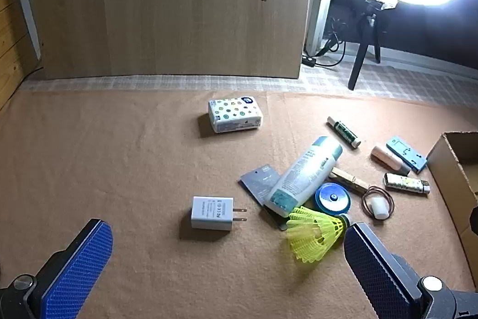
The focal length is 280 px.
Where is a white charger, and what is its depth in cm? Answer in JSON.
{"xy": [210, 212], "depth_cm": 30.6}
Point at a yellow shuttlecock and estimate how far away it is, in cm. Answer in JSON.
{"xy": [312, 232], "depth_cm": 28.5}
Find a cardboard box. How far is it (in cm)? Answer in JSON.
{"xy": [470, 166], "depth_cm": 38.0}
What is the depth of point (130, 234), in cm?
30.2
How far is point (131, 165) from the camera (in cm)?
37.3
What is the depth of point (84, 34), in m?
0.475
